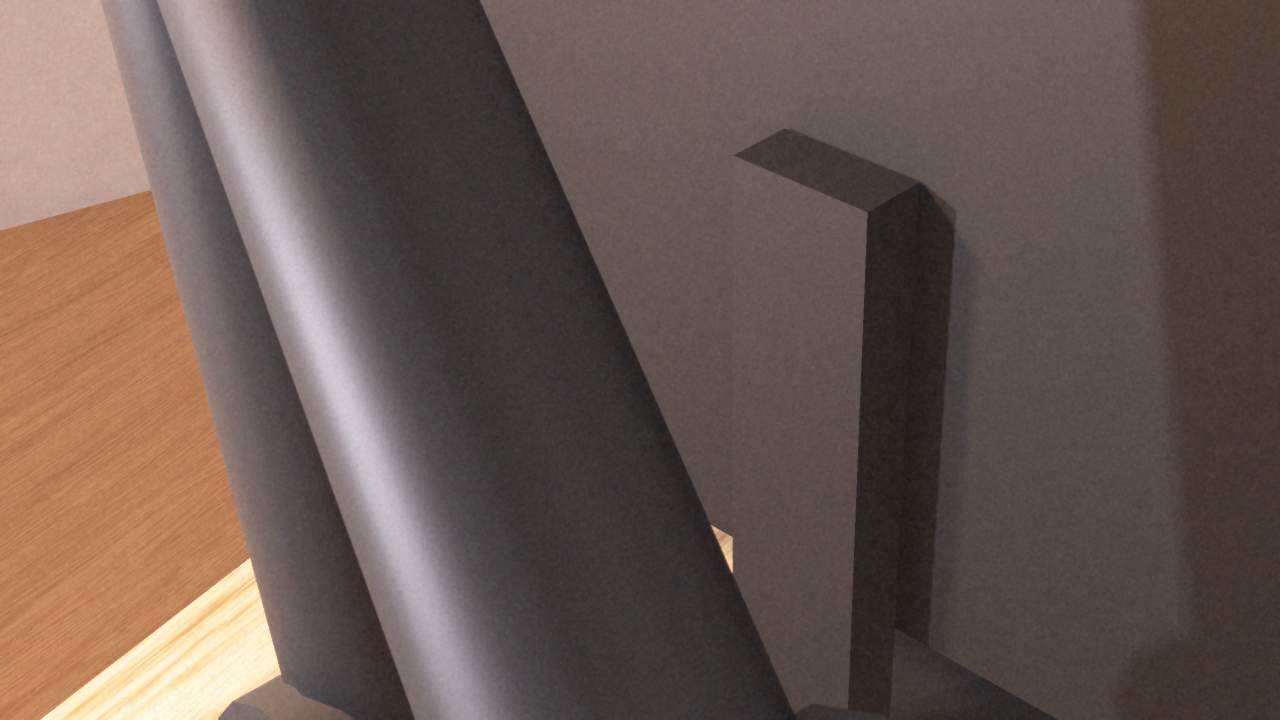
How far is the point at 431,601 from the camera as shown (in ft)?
1.034

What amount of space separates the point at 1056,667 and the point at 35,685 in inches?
64.69

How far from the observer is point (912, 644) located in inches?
35.94

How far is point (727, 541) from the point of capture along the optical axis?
38.95 inches

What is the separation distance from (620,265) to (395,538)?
0.495 m

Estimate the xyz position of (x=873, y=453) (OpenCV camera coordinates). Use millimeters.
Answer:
(77, 31, 727)

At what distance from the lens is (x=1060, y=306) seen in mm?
667

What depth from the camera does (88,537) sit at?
2.385 m

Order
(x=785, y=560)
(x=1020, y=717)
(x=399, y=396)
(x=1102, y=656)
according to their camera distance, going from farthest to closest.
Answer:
1. (x=1020, y=717)
2. (x=785, y=560)
3. (x=1102, y=656)
4. (x=399, y=396)

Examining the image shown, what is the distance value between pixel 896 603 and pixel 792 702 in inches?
2.24

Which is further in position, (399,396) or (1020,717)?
(1020,717)

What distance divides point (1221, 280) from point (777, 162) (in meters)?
0.149

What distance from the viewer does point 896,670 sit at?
35.42 inches

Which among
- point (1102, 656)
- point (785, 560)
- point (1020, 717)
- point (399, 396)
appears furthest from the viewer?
point (1020, 717)

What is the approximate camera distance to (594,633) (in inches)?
12.00

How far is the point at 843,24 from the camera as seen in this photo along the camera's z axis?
0.682 m

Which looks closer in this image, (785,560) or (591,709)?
(591,709)

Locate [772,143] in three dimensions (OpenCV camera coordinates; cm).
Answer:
(4.3, -6.9, 70.9)

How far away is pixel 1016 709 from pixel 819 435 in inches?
8.21

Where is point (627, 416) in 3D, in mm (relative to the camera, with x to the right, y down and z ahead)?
(-2, 8, 328)

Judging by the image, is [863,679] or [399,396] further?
[863,679]

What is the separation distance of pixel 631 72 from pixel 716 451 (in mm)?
147

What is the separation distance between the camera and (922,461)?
739mm
